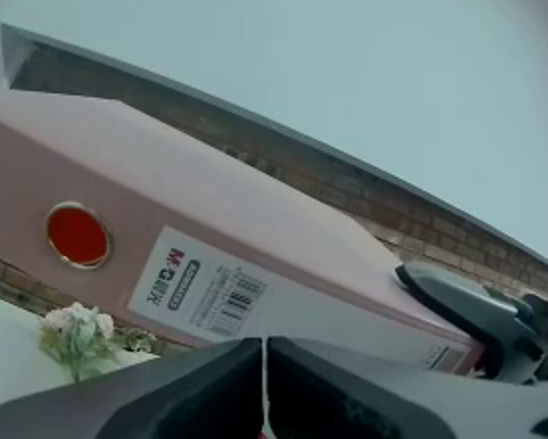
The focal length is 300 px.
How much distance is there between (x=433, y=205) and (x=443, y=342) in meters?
1.172

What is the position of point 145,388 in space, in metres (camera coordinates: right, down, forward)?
(-0.033, 0.044, 0.070)

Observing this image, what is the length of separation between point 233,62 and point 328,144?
34.7 cm

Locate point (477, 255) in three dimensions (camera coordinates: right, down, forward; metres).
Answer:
(0.961, 0.180, 1.279)

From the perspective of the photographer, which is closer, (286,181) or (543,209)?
(286,181)

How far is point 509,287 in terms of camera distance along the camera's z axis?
1.396 metres

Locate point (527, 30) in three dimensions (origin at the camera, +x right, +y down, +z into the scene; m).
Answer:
(1.176, -0.843, 0.996)

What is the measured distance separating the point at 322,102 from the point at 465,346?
77.7 cm

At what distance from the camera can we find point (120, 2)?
0.622 meters

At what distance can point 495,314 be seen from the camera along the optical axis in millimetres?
149

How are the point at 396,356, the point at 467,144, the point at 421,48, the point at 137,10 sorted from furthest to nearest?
the point at 467,144 > the point at 421,48 > the point at 137,10 > the point at 396,356

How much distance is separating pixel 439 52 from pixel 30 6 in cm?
128.2

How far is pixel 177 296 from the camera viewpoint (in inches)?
4.38

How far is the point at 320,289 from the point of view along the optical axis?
12.1 centimetres

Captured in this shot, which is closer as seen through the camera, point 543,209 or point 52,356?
point 52,356

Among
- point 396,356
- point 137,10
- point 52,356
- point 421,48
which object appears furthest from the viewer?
point 421,48

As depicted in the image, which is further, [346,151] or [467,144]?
[467,144]

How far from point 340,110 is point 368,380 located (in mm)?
850

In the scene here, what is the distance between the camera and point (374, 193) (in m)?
1.066

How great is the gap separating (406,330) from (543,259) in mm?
1798

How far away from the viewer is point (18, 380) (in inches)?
13.37

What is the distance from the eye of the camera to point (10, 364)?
16.70 inches

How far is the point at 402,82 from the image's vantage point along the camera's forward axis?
2.850 ft
